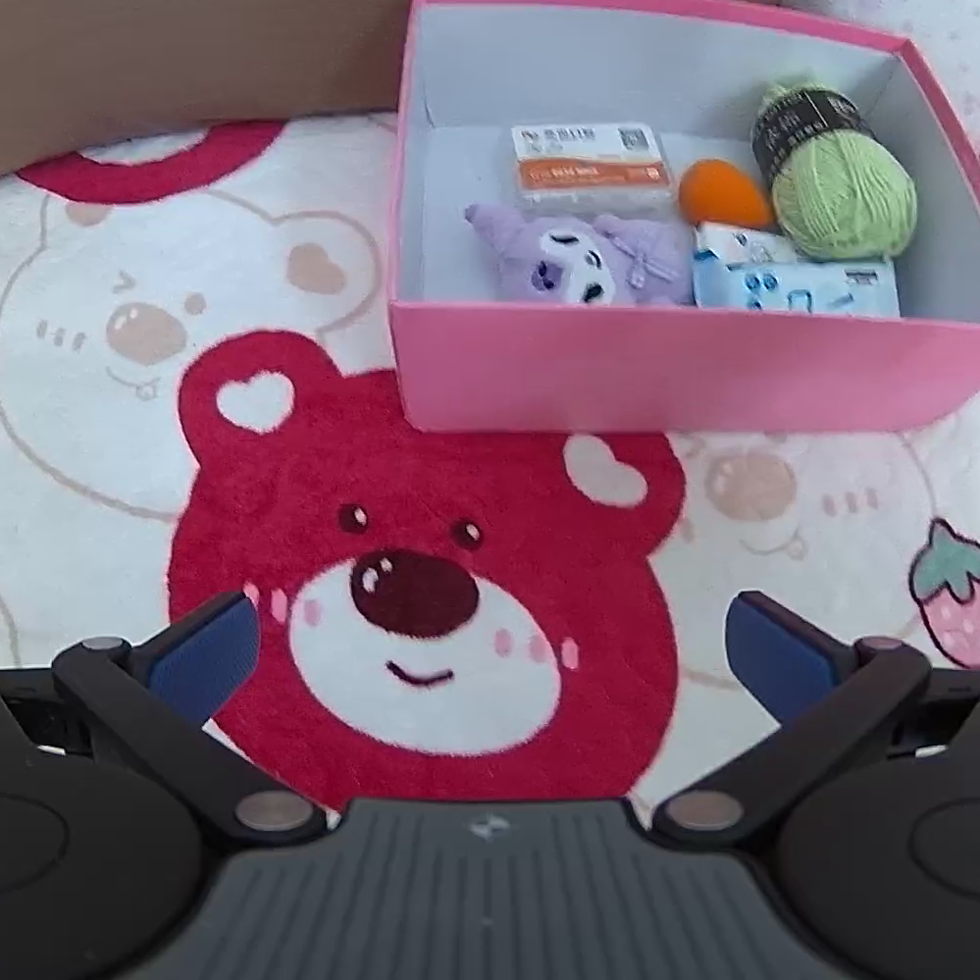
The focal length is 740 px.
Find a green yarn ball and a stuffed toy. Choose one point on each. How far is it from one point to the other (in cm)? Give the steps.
Green yarn ball: at (846, 200), depth: about 32.8 cm
Stuffed toy: at (551, 258), depth: about 34.0 cm
Gap in the image plane: about 15.6 cm
Depth gap = 34.0 - 32.8 = 1.2 cm
Distance = sqrt(gap in the image plane^2 + depth gap^2) = sqrt(15.6^2 + 1.2^2) = 15.6 cm
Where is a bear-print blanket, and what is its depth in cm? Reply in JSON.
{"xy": [104, 391], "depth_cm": 34.8}
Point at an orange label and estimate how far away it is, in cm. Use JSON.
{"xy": [540, 174], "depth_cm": 36.7}
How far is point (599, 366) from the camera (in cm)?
28.3
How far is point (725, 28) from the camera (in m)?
0.343
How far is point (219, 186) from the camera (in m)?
0.399
